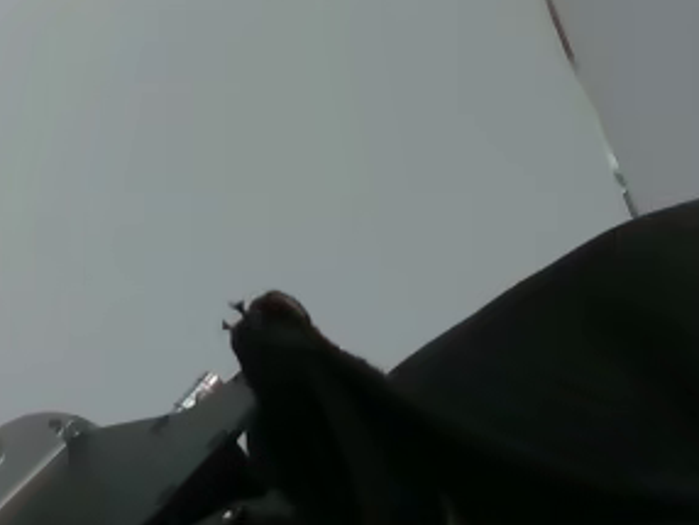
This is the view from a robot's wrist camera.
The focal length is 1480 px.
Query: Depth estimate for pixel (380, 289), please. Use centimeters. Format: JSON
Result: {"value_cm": 88.0}
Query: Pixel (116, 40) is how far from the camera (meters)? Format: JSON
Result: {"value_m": 0.835}
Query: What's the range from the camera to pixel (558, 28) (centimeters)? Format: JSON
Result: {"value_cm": 91.7}
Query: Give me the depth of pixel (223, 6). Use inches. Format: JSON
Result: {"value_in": 33.6}
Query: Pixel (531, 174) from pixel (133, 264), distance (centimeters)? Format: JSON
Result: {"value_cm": 25.2}
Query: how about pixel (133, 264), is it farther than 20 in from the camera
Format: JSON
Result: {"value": true}
